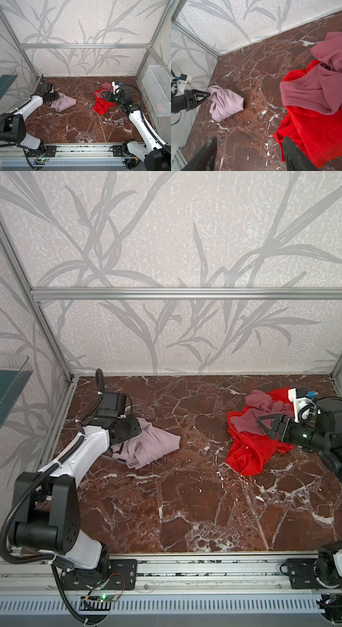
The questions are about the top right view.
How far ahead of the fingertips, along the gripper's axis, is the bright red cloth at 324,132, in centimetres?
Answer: 7.4
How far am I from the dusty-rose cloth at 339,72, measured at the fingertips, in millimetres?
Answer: 225
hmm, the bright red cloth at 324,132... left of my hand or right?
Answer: right
